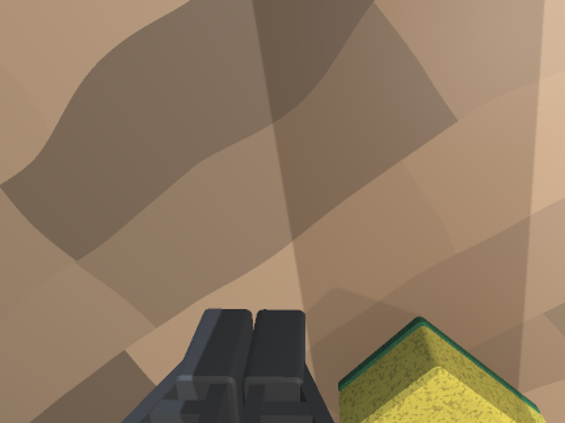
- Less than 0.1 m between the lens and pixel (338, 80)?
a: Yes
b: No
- b
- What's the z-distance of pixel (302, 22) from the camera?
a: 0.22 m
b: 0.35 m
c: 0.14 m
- c
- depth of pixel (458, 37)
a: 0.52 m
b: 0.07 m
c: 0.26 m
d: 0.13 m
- d
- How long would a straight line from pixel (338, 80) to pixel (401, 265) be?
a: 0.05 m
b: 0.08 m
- b
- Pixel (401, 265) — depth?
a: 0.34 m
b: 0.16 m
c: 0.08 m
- b
